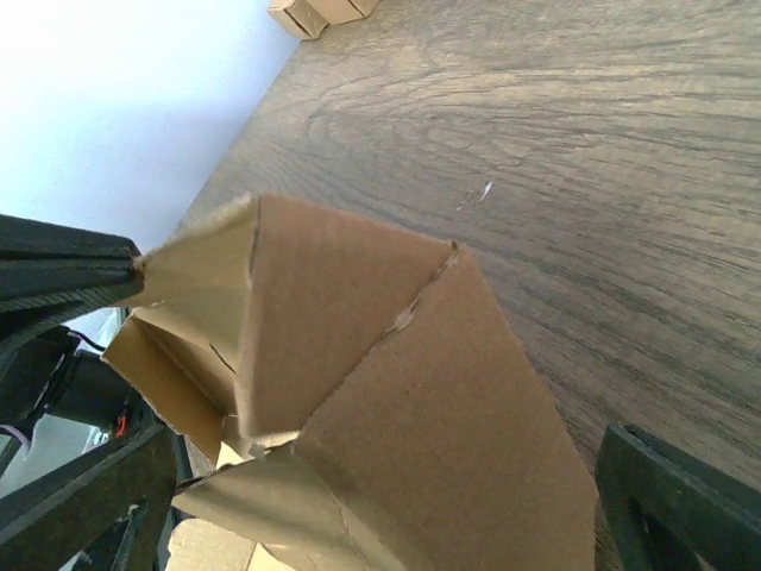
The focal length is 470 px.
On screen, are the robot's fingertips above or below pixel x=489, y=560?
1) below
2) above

2)

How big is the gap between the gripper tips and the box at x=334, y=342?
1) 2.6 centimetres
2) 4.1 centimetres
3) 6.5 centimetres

1)

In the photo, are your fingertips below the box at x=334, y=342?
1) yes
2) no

1)

